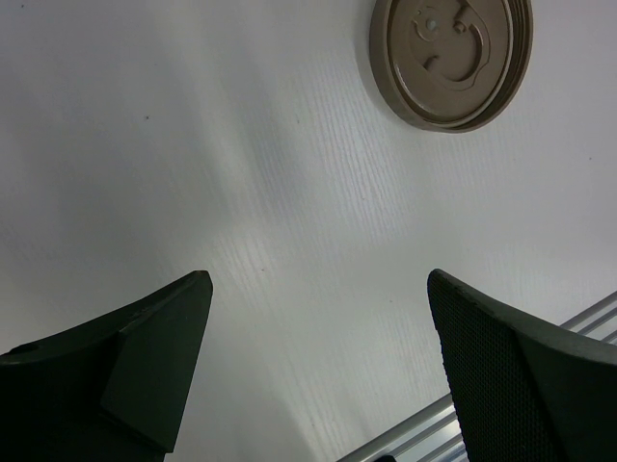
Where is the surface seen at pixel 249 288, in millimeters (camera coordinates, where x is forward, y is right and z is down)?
(247, -42, 37)

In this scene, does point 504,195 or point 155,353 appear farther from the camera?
point 504,195

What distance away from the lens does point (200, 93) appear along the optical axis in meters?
0.207

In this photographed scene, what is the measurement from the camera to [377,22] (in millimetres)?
226

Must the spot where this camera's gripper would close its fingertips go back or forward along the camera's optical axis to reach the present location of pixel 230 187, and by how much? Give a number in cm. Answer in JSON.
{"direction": "forward", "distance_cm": 7.7}

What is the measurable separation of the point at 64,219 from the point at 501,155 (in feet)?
0.984

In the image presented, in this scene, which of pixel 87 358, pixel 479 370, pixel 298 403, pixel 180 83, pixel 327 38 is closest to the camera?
pixel 87 358

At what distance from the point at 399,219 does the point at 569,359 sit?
0.213 m

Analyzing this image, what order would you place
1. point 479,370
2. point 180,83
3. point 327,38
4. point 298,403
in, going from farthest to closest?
point 298,403
point 327,38
point 180,83
point 479,370

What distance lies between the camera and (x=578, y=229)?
345 mm

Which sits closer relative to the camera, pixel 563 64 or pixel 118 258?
pixel 118 258

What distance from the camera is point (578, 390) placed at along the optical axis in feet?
0.200

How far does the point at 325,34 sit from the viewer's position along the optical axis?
8.76 inches

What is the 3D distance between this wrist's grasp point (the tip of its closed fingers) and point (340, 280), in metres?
0.123

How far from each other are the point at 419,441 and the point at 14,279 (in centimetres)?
33.5

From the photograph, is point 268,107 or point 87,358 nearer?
point 87,358

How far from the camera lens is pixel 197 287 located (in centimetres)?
13.4

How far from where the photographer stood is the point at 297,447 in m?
0.294

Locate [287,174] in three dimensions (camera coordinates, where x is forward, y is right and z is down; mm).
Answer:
(236, -16, -36)

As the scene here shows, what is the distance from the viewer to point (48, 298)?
20.6cm

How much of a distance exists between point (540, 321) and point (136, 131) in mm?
202

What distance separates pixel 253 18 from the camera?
8.15 inches

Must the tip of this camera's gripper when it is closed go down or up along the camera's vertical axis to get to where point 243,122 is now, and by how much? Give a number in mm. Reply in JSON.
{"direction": "up", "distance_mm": 83}

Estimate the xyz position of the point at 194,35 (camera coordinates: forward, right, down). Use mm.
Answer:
(199, -64, -105)

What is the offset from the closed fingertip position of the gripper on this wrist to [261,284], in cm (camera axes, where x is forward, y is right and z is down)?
(10.0, -3.5, 1.6)

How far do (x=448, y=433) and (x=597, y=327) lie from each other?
0.196 meters

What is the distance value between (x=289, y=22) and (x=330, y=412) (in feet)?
0.908
